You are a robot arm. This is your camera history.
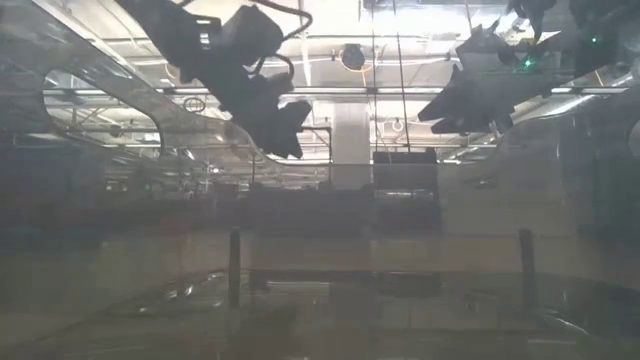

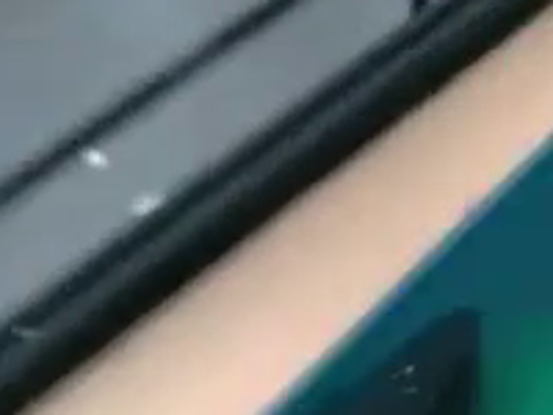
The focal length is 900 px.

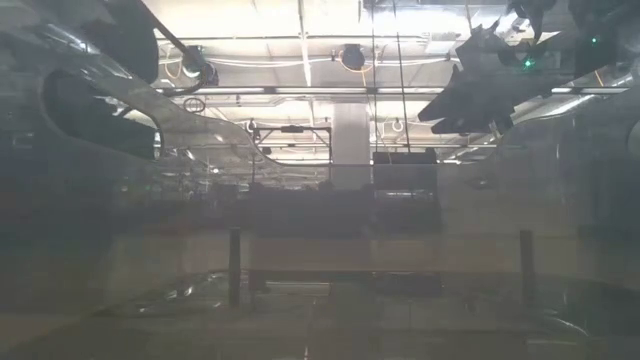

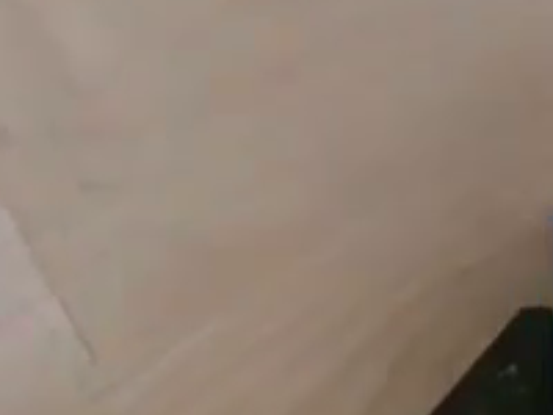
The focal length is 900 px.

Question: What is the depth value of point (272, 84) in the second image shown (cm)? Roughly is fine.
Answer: 162 cm.

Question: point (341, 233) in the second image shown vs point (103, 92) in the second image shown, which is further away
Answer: Point (103, 92) in the second image shown.

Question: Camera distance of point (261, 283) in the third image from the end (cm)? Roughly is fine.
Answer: 29 cm.

